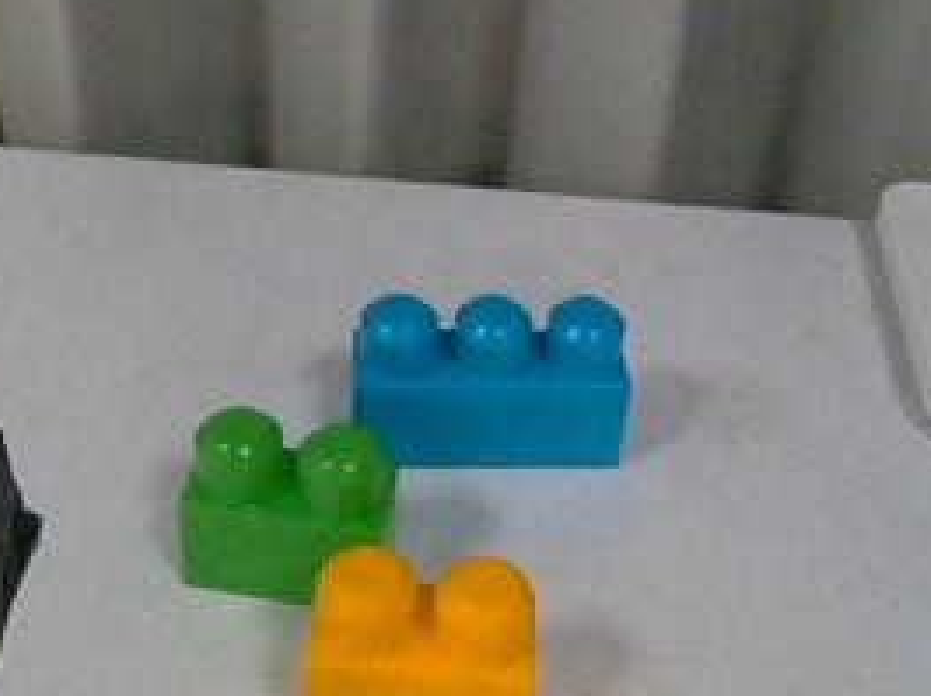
- How long is the blue brick at [488, 386] physically in cm? No need to be exact.
- It's about 9 cm long.
